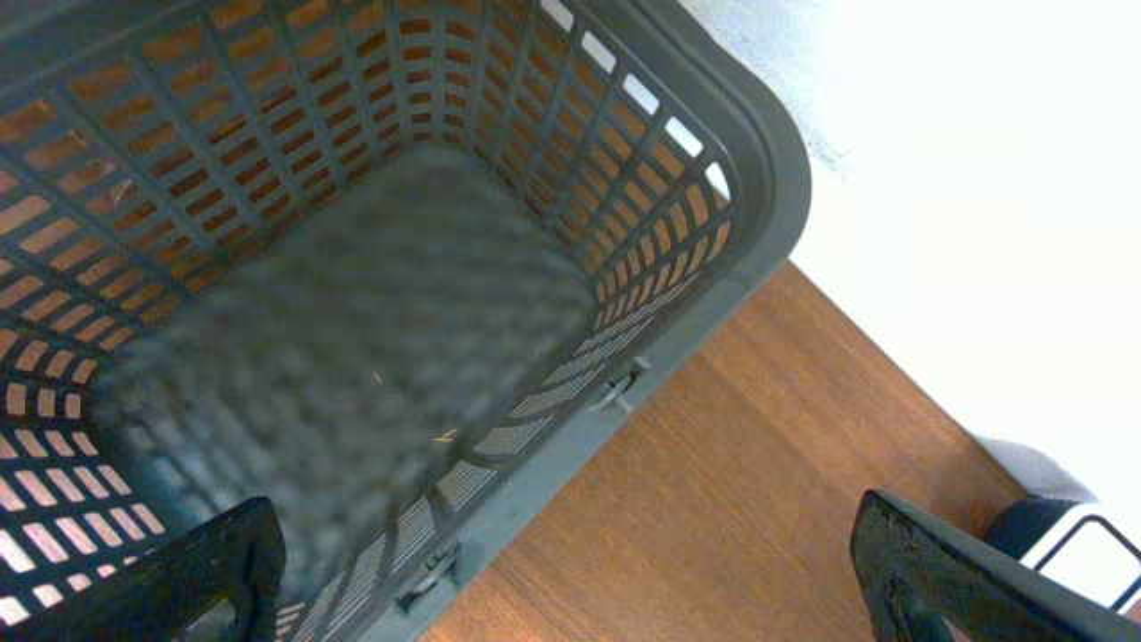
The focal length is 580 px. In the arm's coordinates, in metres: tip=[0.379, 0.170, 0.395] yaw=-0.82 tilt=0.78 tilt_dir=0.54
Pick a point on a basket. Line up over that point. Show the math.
Basket: pixel (200, 113)
Spot straight below the gripper: (496, 511)
Error right in the image ~ -0.170 m
Error up in the image ~ 0.209 m
Image right, in the arm's axes = (cos(yaw), sin(yaw)) = (cos(-0.82), sin(-0.82)) = (0.682, -0.731)
Image up, in the arm's axes = (-sin(yaw), cos(yaw)) = (0.731, 0.682)
Move = error right * image right + error up * image up = -0.170 * (0.682, -0.731) + 0.209 * (0.731, 0.682) = (0.037, 0.267) m
Target = tip + move = (0.379, 0.170) + (0.037, 0.267) = (0.416, 0.437) m
Length of the move = sqrt(0.037**2 + 0.267**2) = 0.270 m
Lined up before moving (within 0.02 m)? 0.270 >= 0.02, so no
